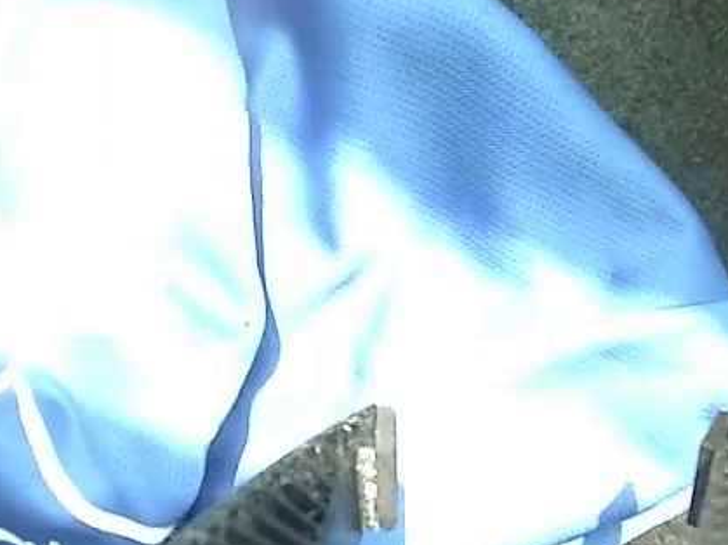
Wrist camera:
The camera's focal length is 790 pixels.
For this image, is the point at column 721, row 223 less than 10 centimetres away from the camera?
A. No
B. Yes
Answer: A
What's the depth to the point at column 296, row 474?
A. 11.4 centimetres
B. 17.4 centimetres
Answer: A
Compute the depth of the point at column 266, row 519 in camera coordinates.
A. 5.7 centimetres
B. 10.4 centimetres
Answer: B
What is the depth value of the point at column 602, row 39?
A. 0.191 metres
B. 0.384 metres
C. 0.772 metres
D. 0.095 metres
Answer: A
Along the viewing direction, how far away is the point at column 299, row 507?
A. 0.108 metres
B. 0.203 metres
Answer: A
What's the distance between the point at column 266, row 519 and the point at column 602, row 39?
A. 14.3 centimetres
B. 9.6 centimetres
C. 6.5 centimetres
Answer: A
